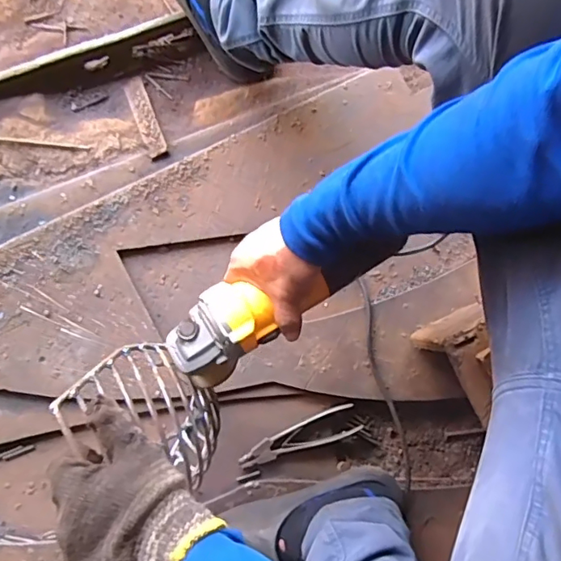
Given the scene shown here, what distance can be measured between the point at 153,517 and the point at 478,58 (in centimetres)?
42.2

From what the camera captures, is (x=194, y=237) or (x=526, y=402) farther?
(x=194, y=237)

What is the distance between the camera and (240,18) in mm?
599

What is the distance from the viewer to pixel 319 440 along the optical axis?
2.261 feet

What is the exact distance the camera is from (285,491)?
26.30 inches

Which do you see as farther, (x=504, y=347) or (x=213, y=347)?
(x=213, y=347)

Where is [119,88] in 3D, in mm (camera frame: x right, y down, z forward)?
(-223, -266, 737)

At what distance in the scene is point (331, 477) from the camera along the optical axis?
0.683 m

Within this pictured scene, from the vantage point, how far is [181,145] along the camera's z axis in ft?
2.345

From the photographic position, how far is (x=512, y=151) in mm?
327

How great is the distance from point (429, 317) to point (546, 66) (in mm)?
426

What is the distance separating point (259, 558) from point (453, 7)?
1.359ft

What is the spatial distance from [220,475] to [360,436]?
0.632 ft

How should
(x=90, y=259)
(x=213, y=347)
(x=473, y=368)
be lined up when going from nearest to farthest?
1. (x=213, y=347)
2. (x=473, y=368)
3. (x=90, y=259)

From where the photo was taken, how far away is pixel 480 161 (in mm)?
342

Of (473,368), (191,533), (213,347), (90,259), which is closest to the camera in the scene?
(191,533)

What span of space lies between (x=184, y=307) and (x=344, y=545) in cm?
34.4

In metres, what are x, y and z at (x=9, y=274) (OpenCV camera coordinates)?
(-0.335, -0.007, 0.657)

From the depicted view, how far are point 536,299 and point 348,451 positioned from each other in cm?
38.8

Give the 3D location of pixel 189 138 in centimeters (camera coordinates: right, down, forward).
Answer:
(-12.3, -19.3, 71.9)

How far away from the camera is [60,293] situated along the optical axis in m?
0.668

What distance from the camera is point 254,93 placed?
74.1 cm

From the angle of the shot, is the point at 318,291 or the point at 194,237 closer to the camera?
the point at 318,291
